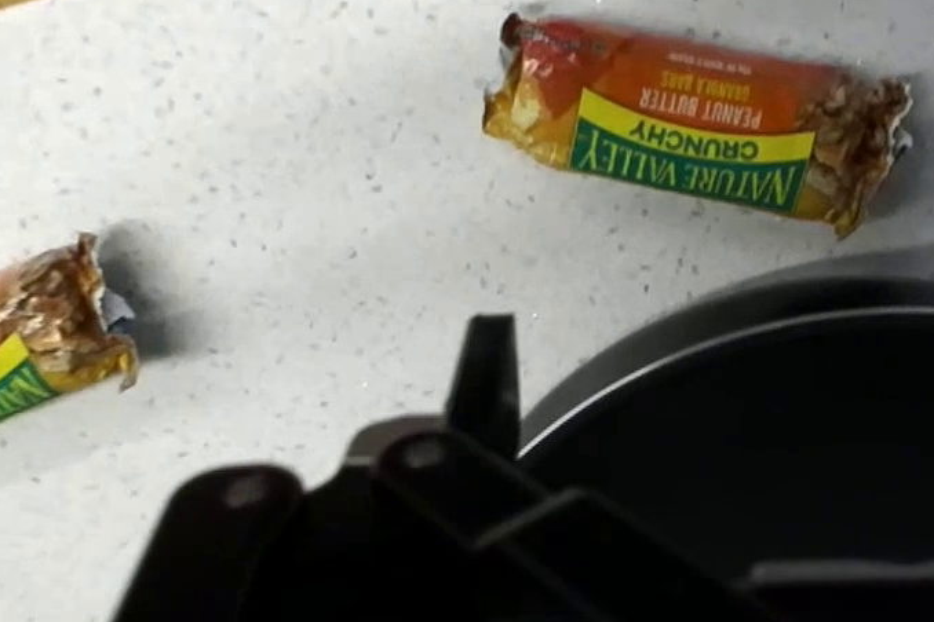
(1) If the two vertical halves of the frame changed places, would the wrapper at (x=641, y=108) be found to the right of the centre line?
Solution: No
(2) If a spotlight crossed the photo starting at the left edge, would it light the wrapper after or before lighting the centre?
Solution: After
